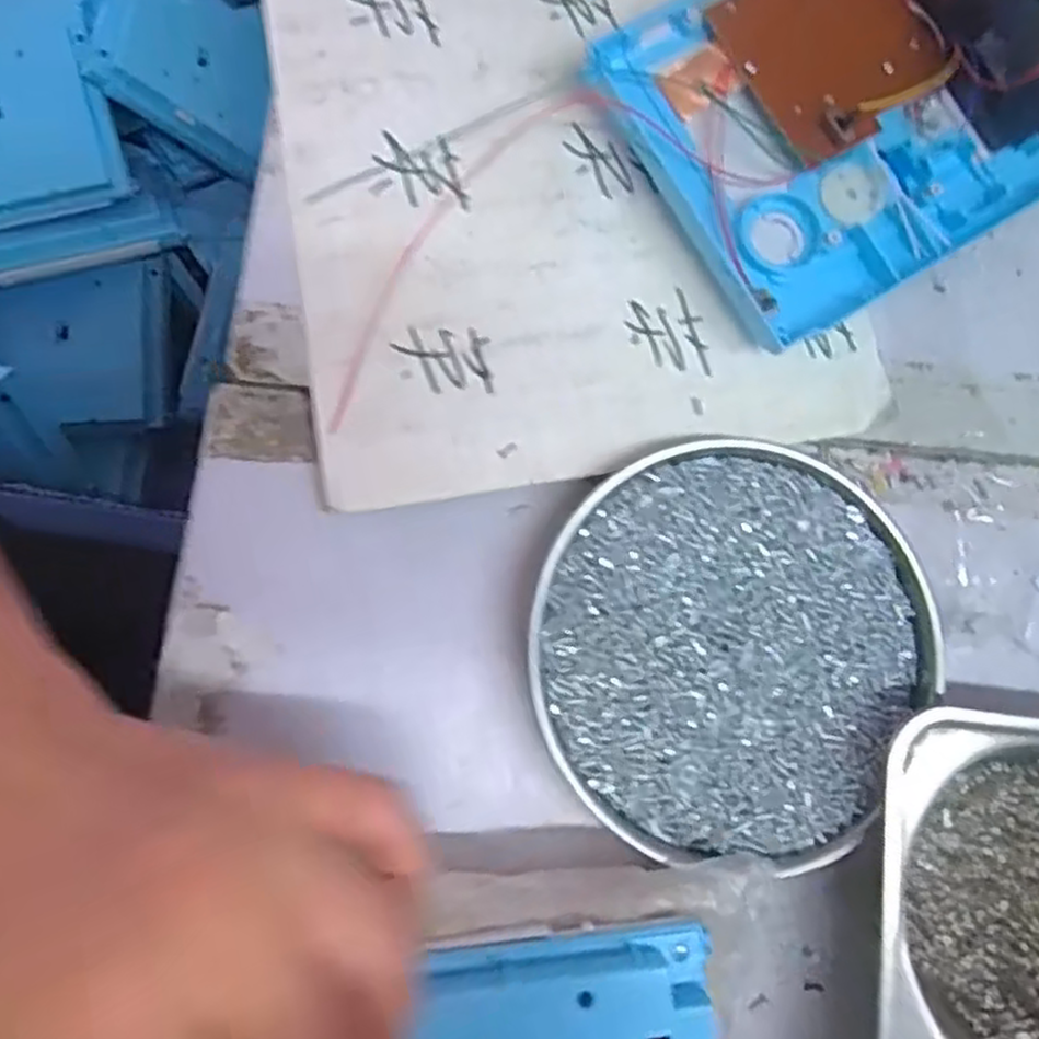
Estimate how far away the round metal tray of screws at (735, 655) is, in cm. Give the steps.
Endpoints: (733, 438), (733, 864)
True size ≈ 14.4 cm
Size in the image = 864 − 438 = 426 px
Focal length ≈ 870 px
Depth = focal length × true size ÷ size in the image = 870 × 14.4 ÷ 426 = 29.4 cm
